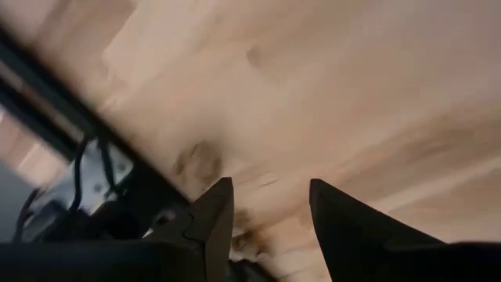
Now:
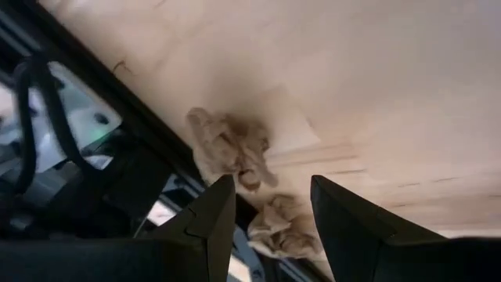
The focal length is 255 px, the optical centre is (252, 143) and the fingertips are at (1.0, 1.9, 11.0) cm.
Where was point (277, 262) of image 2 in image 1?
[244, 266]
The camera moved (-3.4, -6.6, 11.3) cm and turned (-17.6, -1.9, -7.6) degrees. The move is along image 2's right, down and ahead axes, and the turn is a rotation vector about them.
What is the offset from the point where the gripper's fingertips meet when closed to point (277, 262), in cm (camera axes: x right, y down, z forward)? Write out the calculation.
Match in image 1: (244, 266)
Lens distortion: small
Corrected for the turn = (244, 266) rotated by (17.6, 1.9, 7.6) degrees = (243, 178)
Parallax in y = 178 - 262 = -84 px
Pixels from centre = 178 - 143 = 35 px
Depth = (focal length * move down - pixels from centre * move ahead) / parallax = (255 * (-6.6) - 35 * 11.3) / (-84) = (-1683 - 395.5) / (-84) = -2078.5 / (-84) = 24.7 cm
Right of the camera = (x - centre x) * depth / focal length = (277 - 252) * 24.7 / 255 = 2.4 cm
Down from the camera = (y - centre y) * depth / focal length = (262 - 143) * 24.7 / 255 = 11.5 cm
Offset = (right, down, depth) - fingertips = (2.4, 11.5, 24.7) - (1.0, 1.9, 11.0) = (1.4, 9.6, 13.7) cm
Between the fingers? no
